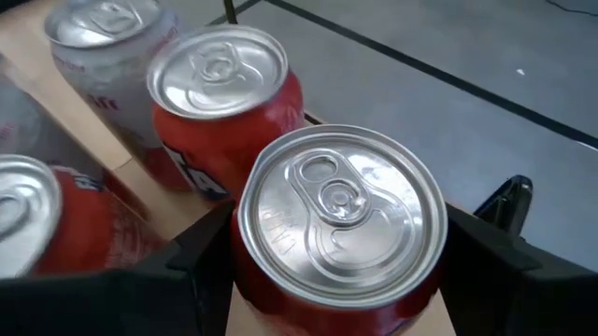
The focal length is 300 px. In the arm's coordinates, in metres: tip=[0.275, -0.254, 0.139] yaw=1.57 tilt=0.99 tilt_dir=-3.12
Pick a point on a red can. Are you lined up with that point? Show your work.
Red can: pixel (338, 224)
Where the gripper would land if lowered vertically: (328, 219)
Error right in the image ≈ 0.001 m
Error up in the image ≈ -0.015 m
Image right, in the arm's axes = (cos(yaw), sin(yaw)) = (cos(1.57), sin(1.57)) = (0.001, 1.000)
Image up, in the arm's axes = (-sin(yaw), cos(yaw)) = (-1.000, 0.001)
Move = error right × image right + error up × image up = 0.001 × (0.001, 1.000) + (-0.015) × (-1.000, 0.001) = (0.015, 0.001) m
New position = tip + move = (0.275, -0.254) + (0.015, 0.001) = (0.290, -0.253) m
Length of the move = √(0.015² + 0.001²) = 0.015 m
Lined up (within 0.02 m)? 0.015 < 0.02, so yes
